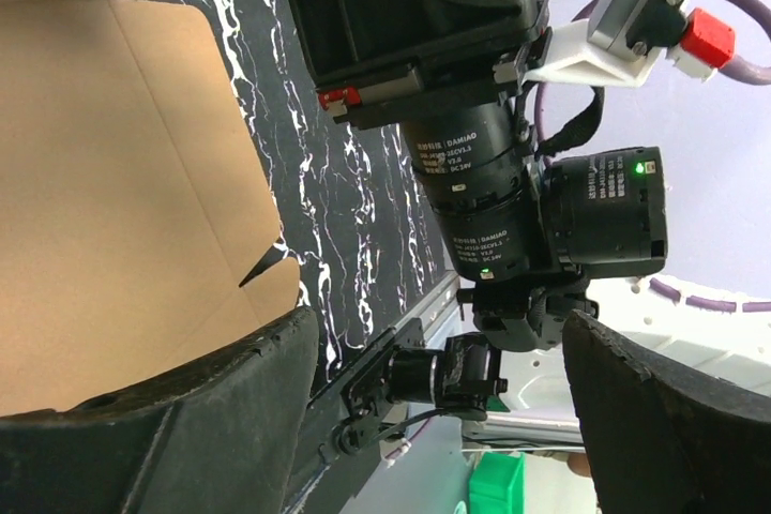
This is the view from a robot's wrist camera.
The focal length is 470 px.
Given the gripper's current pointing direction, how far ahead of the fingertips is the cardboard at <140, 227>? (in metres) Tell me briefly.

I'd say 0.098 metres.

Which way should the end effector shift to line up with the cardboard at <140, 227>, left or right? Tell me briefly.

My answer: left.

